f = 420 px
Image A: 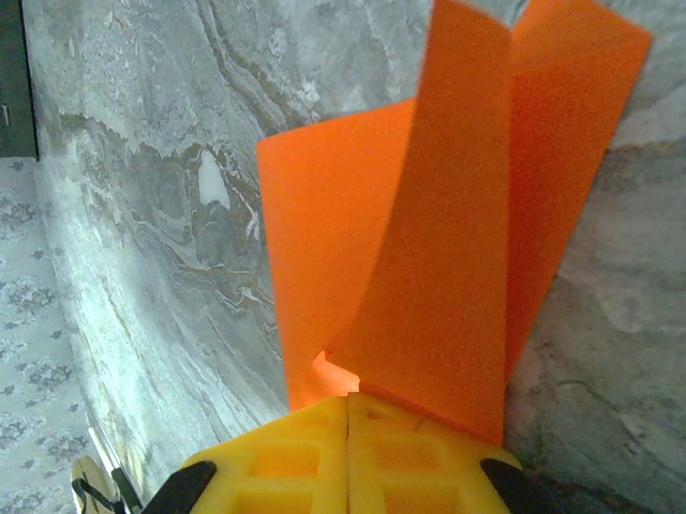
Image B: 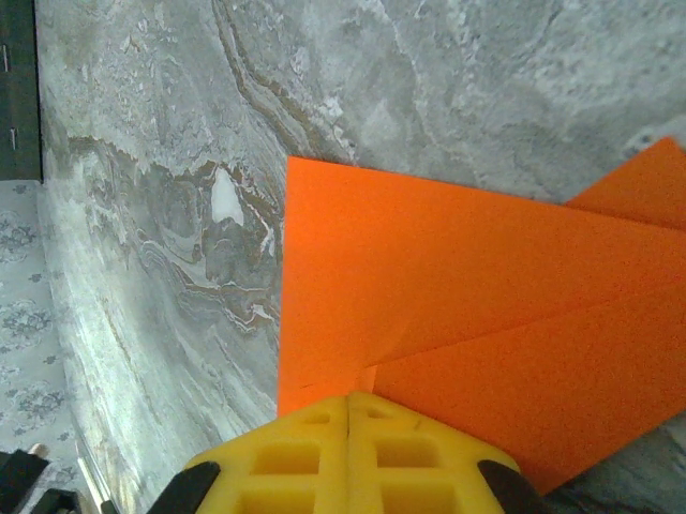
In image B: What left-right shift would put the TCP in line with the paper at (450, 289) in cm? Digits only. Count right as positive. 1.7
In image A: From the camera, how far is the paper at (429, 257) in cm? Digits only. 6.3
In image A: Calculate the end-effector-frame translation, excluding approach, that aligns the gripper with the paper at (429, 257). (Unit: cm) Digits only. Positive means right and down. 1.2, -4.5
